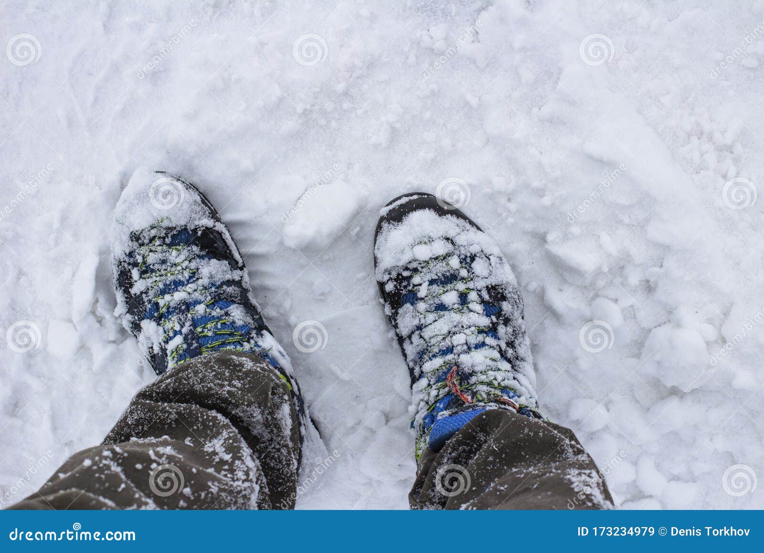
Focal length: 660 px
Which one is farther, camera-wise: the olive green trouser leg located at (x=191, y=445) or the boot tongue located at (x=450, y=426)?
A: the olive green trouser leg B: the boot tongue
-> B: the boot tongue
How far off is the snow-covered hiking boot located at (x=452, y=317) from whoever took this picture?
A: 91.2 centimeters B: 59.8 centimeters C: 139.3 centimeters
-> B: 59.8 centimeters
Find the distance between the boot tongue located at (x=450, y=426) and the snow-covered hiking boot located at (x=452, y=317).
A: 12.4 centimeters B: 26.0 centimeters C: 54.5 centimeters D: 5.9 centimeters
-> A: 12.4 centimeters
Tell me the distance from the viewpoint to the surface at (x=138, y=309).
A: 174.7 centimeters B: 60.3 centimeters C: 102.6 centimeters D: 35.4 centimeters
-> B: 60.3 centimeters
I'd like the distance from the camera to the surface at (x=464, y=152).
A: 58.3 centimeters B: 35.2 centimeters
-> A: 58.3 centimeters
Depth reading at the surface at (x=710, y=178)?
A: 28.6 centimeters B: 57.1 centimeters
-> B: 57.1 centimeters
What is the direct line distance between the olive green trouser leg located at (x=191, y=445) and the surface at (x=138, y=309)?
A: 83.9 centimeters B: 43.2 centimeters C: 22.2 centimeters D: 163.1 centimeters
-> C: 22.2 centimeters
